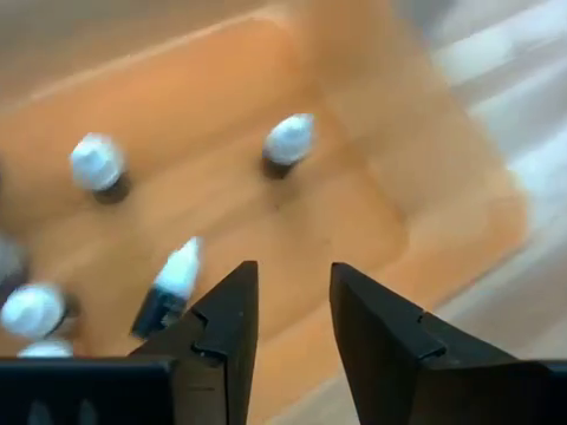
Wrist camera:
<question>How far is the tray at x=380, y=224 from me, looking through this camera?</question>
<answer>around 213 mm</answer>
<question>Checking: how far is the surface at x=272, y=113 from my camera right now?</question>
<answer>around 214 mm</answer>
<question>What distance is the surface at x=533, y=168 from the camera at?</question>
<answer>around 248 mm</answer>
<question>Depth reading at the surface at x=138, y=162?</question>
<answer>around 190 mm</answer>
